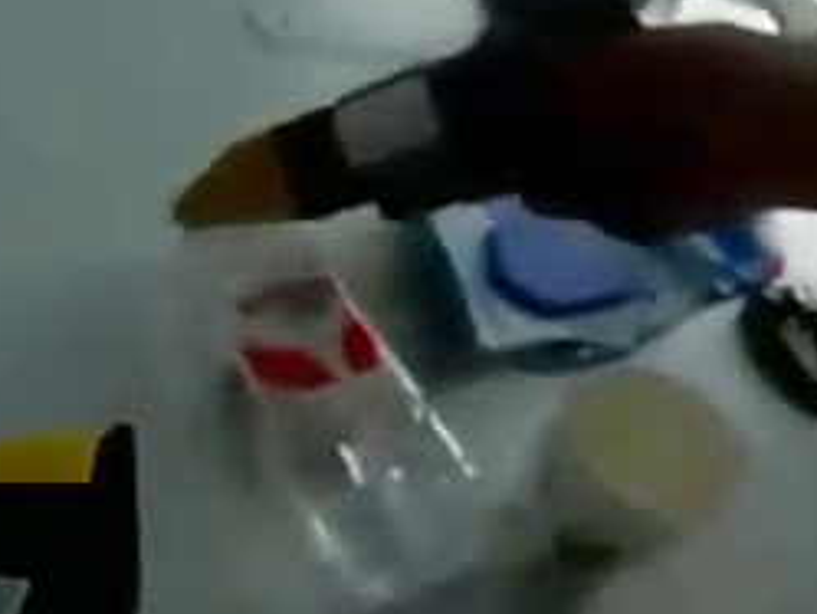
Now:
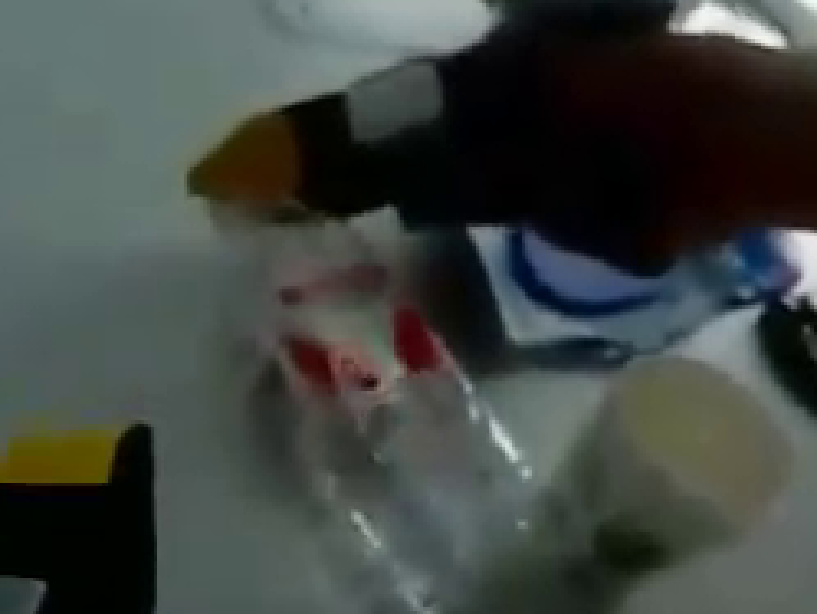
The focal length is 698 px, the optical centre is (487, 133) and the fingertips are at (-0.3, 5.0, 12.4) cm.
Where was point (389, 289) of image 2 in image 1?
[337, 298]
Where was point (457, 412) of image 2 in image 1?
[405, 414]
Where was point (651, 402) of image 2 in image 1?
[594, 412]
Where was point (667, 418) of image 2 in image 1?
[609, 427]
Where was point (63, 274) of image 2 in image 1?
[52, 290]
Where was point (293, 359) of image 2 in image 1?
[251, 365]
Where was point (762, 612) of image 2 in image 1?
[730, 607]
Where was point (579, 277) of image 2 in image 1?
[553, 278]
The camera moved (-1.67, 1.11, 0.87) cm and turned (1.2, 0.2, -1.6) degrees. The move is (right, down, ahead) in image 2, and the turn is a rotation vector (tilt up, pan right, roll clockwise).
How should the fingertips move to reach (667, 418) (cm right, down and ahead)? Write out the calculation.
In image 1: (609, 427)
Lens distortion: too large to triangulate
Estimated depth: about 19.4 cm
Right of the camera: about 5.5 cm
Down from the camera: about 8.6 cm
Offset = (right, down, depth) - fingertips = (5.5, 8.6, 19.4) - (-0.3, 5.0, 12.4) = (5.8, 3.6, 7.0) cm
If I closed now, would that point be between the fingertips? no
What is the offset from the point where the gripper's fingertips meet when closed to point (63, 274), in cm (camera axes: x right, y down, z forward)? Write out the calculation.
In image 1: (52, 290)
Lens distortion: too large to triangulate
Estimated depth: about 21.7 cm
Right of the camera: about -15.4 cm
Down from the camera: about 5.1 cm
Offset = (right, down, depth) - fingertips = (-15.4, 5.1, 21.7) - (-0.3, 5.0, 12.4) = (-15.1, 0.1, 9.3) cm
If I closed now, would that point be between the fingertips? no
